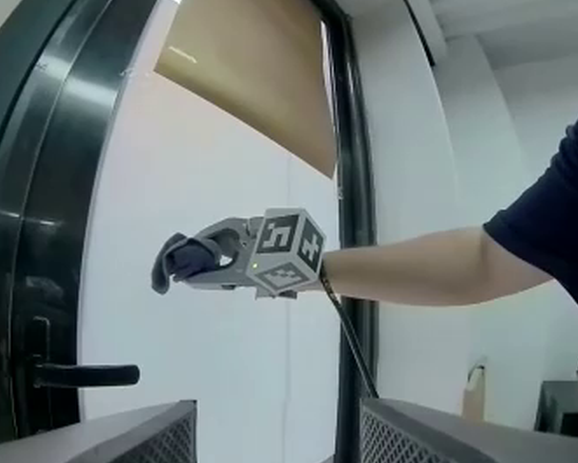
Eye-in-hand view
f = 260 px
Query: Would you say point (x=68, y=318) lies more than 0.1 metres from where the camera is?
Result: yes
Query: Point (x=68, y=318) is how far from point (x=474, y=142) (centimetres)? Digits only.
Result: 165.4
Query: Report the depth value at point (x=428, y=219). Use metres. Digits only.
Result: 0.814
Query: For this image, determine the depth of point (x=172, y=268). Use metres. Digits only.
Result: 0.338
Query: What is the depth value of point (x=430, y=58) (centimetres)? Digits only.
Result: 139.1
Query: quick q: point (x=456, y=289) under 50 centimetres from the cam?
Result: yes
